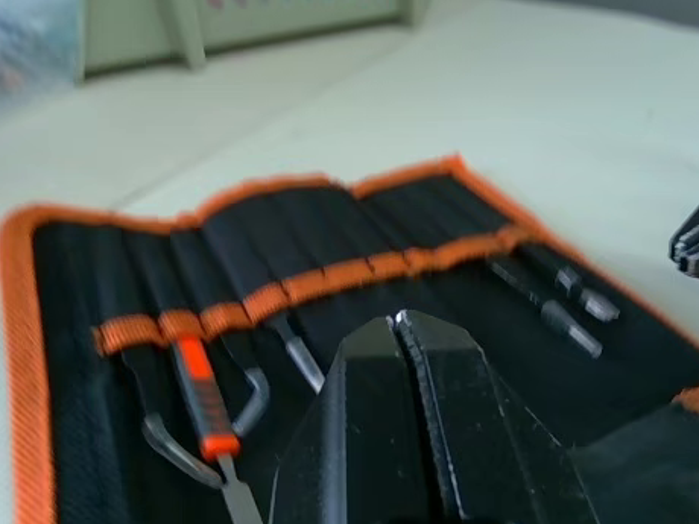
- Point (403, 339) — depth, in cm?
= 8.2
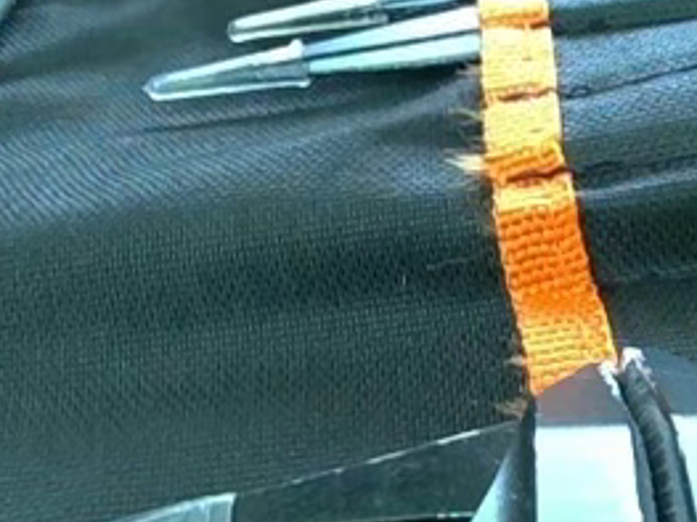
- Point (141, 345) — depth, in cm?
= 13.4
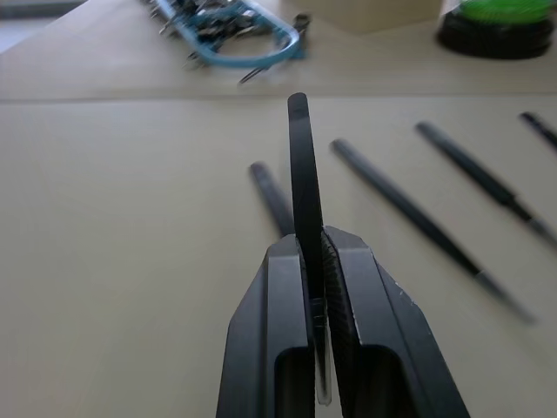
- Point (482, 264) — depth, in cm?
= 13.4
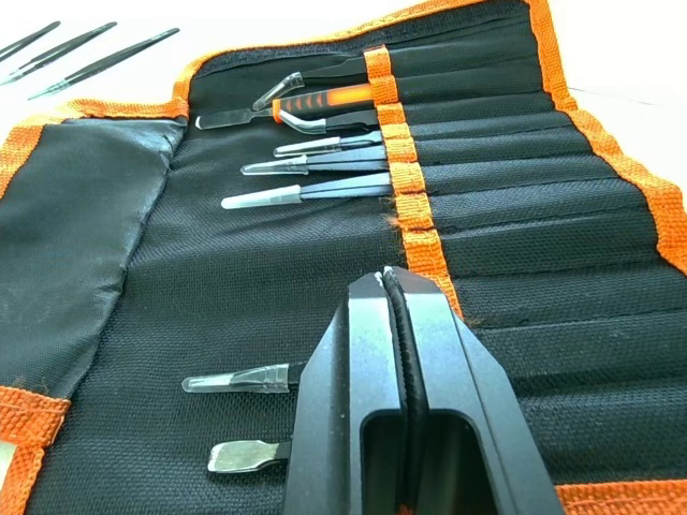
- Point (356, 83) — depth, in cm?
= 18.6
